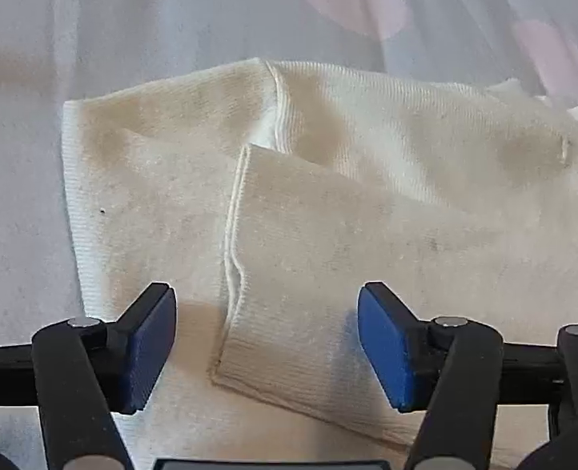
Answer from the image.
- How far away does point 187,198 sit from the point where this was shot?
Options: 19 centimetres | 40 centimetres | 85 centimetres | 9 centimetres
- 19 centimetres
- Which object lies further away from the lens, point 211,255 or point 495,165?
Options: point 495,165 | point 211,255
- point 495,165
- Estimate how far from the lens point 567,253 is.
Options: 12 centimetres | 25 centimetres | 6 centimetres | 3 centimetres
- 25 centimetres
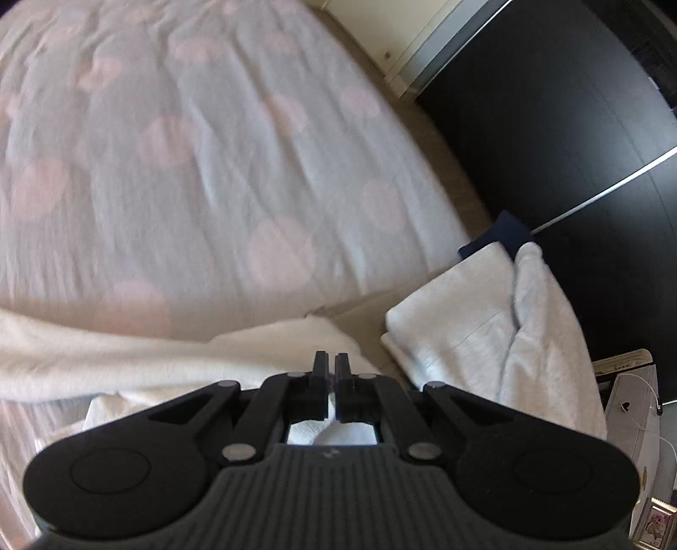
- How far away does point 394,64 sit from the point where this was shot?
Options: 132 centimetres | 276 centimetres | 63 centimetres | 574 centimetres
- 132 centimetres
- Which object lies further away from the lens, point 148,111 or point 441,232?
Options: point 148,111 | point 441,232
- point 441,232
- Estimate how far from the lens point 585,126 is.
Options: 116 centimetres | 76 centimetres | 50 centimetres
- 76 centimetres
